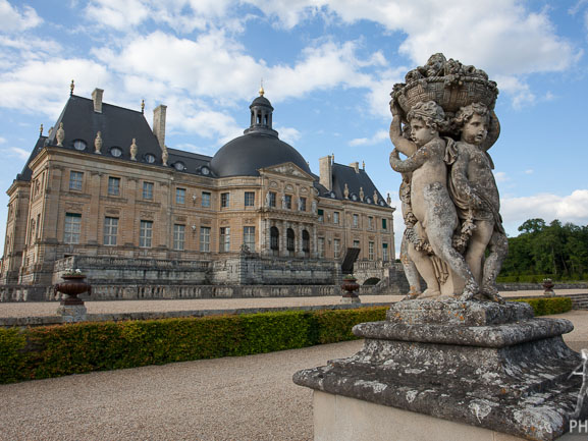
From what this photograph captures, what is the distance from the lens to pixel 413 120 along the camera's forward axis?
304 centimetres

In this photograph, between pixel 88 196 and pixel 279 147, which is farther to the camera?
pixel 279 147

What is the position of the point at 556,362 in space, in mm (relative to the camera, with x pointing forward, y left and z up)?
(2473, -1597, -860)

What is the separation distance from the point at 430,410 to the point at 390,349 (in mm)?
634

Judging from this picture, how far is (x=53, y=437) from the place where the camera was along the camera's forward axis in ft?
12.3

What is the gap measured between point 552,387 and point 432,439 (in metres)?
0.69

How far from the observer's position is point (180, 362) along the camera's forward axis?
744 cm

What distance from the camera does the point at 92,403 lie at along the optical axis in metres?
4.87

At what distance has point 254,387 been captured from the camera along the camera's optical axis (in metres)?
5.45

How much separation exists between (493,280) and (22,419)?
15.5 ft

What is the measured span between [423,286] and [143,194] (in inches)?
1310

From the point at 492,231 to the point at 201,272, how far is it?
26141 mm

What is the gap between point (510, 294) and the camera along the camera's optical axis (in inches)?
888

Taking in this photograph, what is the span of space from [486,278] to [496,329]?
26.8 inches

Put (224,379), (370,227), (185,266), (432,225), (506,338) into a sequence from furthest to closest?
(370,227) > (185,266) > (224,379) > (432,225) > (506,338)

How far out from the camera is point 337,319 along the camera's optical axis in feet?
31.3

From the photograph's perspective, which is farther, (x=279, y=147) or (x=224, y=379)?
(x=279, y=147)

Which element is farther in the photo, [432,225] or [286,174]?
[286,174]

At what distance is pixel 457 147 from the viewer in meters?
2.97

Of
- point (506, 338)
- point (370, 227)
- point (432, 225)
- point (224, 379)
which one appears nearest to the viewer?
point (506, 338)

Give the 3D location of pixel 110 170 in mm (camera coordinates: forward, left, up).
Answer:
(32217, 14006, 3824)

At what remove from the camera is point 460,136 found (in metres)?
3.16

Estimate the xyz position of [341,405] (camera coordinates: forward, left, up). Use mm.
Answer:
(2527, -294, -1132)
